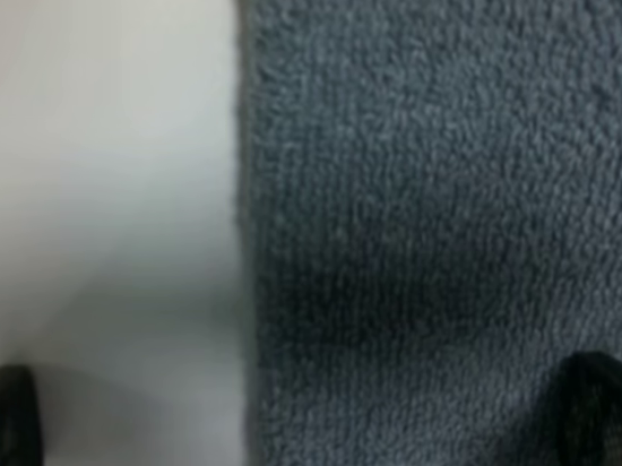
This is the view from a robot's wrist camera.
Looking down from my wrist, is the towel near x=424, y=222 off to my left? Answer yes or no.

no

